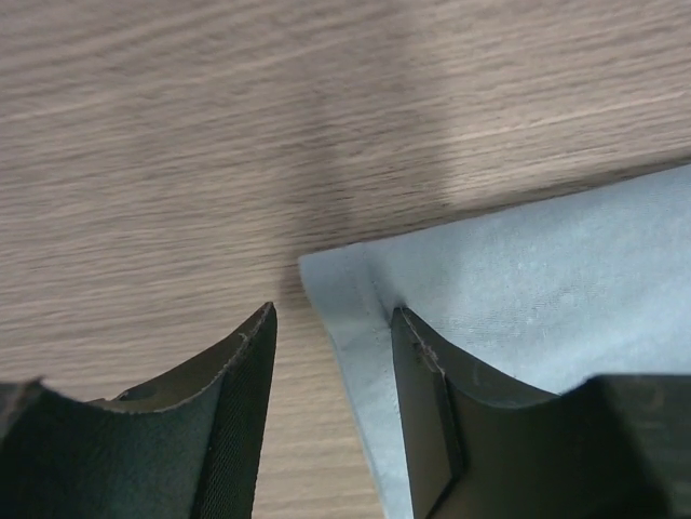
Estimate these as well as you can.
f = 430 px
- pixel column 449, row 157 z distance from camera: 13.8 cm.
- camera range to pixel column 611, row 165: 13.3 cm.
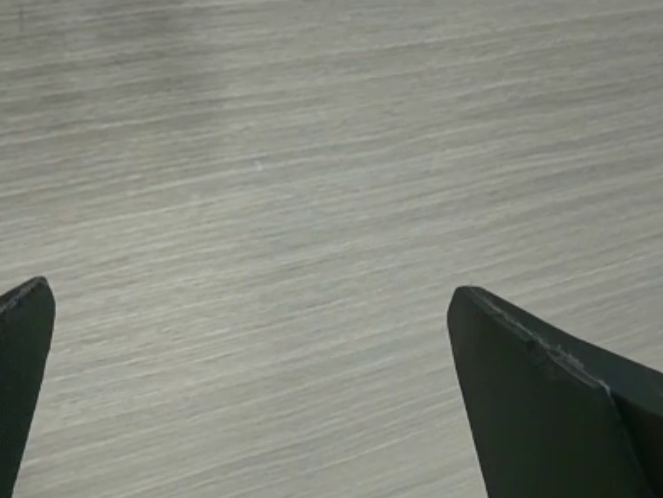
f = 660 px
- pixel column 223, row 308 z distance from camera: 29.3 cm.
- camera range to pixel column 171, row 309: 28.3 cm.
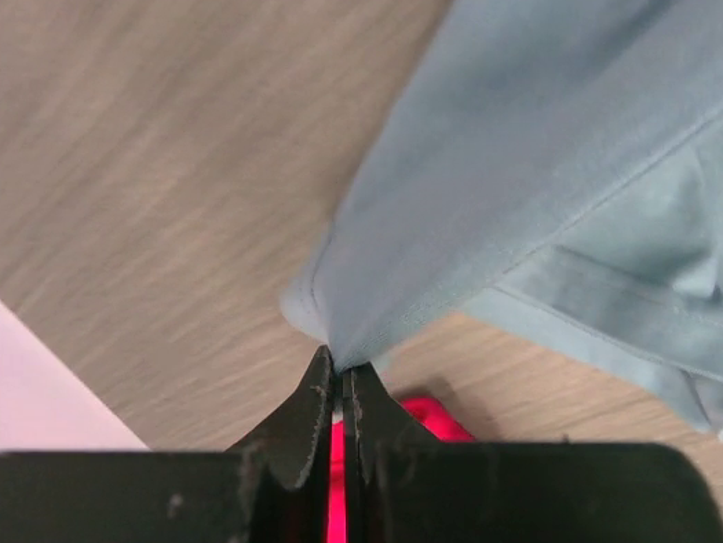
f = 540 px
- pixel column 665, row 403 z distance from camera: 21.9 cm.
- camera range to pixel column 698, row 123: 16.4 cm.
